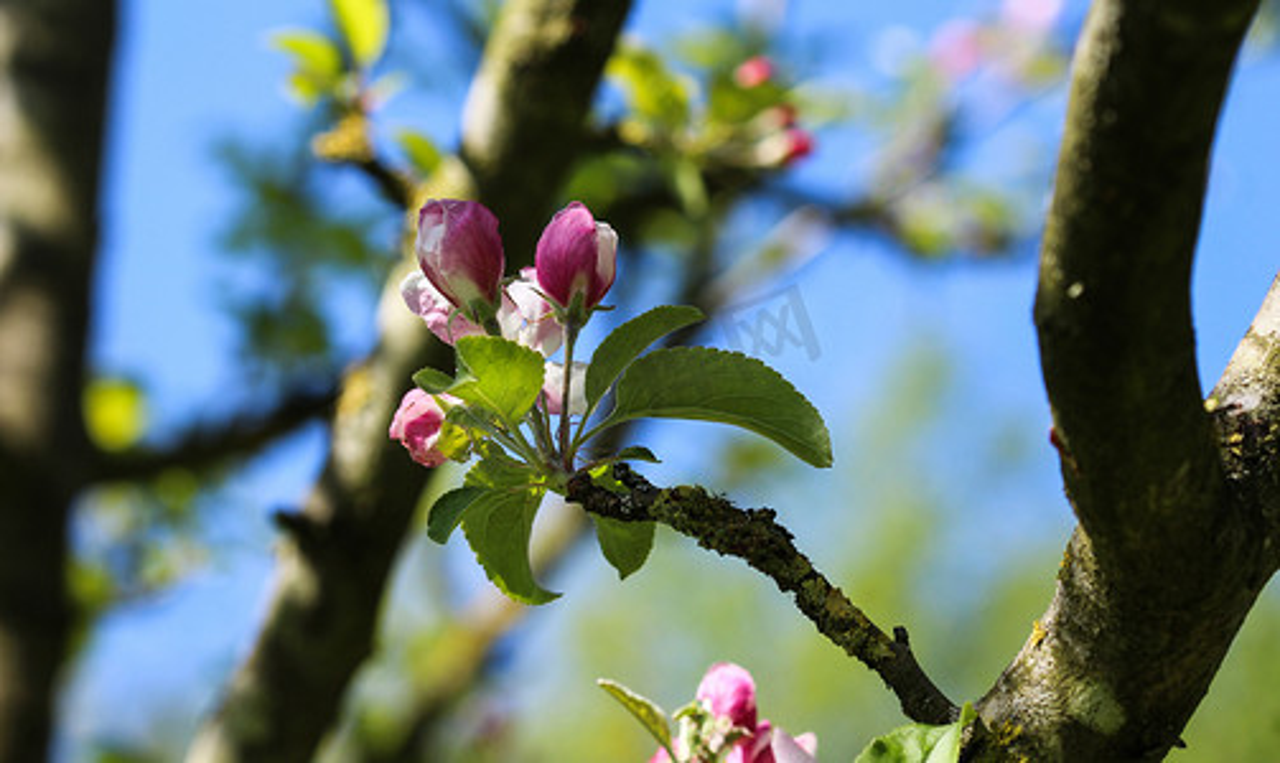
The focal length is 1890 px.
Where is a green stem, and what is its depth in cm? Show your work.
Location: (566, 395)
Opposite edges: (566, 469), (571, 321)
Apparent size = √((571 - 566)² + (469 - 321)²) = 148 px
Real size ≈ 2.7 cm
Depth = focal length × real size / apparent size = 1890 × 2.7 / 148 = 34.5 cm
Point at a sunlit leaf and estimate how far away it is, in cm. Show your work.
Location: (721, 398)
Opposite edges: (624, 375), (825, 426)
Apparent size = √((825 - 624)² + (426 - 375)²) = 207 px
Real size ≈ 3.7 cm
Depth = focal length × real size / apparent size = 1890 × 3.7 / 207 = 33.8 cm
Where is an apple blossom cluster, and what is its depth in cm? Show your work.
Location: (558, 392)
Opposite edges: (405, 301), (828, 464)
Apparent size = √((828 - 405)² + (464 - 301)²) = 453 px
Real size ≈ 8.3 cm
Depth = focal length × real size / apparent size = 1890 × 8.3 / 453 = 34.6 cm
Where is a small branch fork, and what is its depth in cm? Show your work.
Location: (777, 565)
Opposite edges: (578, 474), (955, 708)
Apparent size = √((955 - 578)² + (708 - 474)²) = 444 px
Real size ≈ 8.2 cm
Depth = focal length × real size / apparent size = 1890 × 8.2 / 444 = 34.9 cm
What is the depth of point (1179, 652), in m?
0.33
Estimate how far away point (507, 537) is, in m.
0.36
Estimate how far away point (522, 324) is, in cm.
36.5
